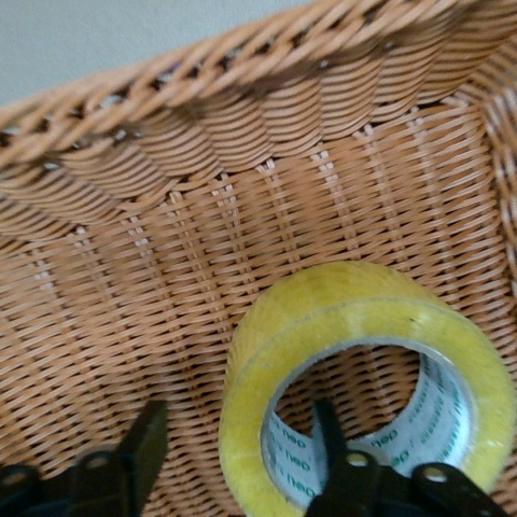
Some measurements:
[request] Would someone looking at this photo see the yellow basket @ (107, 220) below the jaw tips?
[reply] no
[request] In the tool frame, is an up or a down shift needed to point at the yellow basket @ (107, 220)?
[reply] up
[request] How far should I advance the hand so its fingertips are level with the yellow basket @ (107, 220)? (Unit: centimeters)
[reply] 1.9 centimeters
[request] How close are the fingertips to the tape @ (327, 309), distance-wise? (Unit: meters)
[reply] 0.062 meters
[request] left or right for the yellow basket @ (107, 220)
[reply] left
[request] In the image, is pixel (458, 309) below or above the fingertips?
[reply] above
